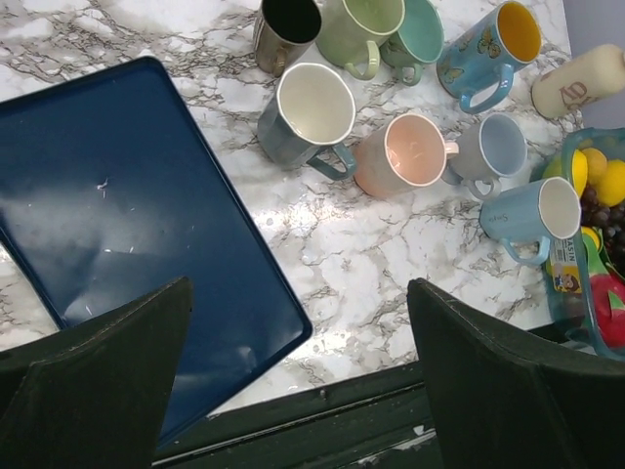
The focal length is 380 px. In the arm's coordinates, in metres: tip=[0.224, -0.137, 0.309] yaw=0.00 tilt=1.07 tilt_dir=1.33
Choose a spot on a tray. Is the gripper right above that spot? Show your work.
Tray: at (120, 204)
Spot straight below the gripper: (201, 292)
Error right in the image ≈ -0.085 m
Error up in the image ≈ 0.090 m
Image right, in the arm's axes = (cos(yaw), sin(yaw)) = (cos(0.00), sin(0.00)) = (1.000, 0.000)
Image up, in the arm's axes = (-sin(yaw), cos(yaw)) = (0.000, 1.000)
Move = error right × image right + error up × image up = -0.085 × (1.000, 0.000) + 0.090 × (0.000, 1.000) = (-0.085, 0.090) m
Target = tip + move = (0.224, -0.137) + (-0.085, 0.090) = (0.139, -0.047) m
Distance to move = √((-0.085)² + 0.090²) = 0.124 m
Lined up (within 0.02 m)? 0.124 ≥ 0.02, so no
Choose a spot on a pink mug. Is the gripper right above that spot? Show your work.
Pink mug: at (402, 156)
Spot straight below the gripper: (201, 292)
Error right in the image ≈ 0.242 m
Error up in the image ≈ 0.175 m
Image right, in the arm's axes = (cos(yaw), sin(yaw)) = (cos(0.00), sin(0.00)) = (1.000, 0.000)
Image up, in the arm's axes = (-sin(yaw), cos(yaw)) = (0.000, 1.000)
Move = error right × image right + error up × image up = 0.242 × (1.000, 0.000) + 0.175 × (0.000, 1.000) = (0.242, 0.175) m
Target = tip + move = (0.224, -0.137) + (0.242, 0.175) = (0.466, 0.038) m
Distance to move = √(0.242² + 0.175²) = 0.299 m
Lined up (within 0.02 m)? 0.299 ≥ 0.02, so no
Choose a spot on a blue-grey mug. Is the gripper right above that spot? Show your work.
Blue-grey mug: at (307, 119)
Spot straight below the gripper: (201, 292)
Error right in the image ≈ 0.091 m
Error up in the image ≈ 0.180 m
Image right, in the arm's axes = (cos(yaw), sin(yaw)) = (cos(0.00), sin(0.00)) = (1.000, 0.000)
Image up, in the arm's axes = (-sin(yaw), cos(yaw)) = (0.000, 1.000)
Move = error right × image right + error up × image up = 0.091 × (1.000, 0.000) + 0.180 × (0.000, 1.000) = (0.091, 0.180) m
Target = tip + move = (0.224, -0.137) + (0.091, 0.180) = (0.315, 0.043) m
Distance to move = √(0.091² + 0.180²) = 0.202 m
Lined up (within 0.02 m)? 0.202 ≥ 0.02, so no
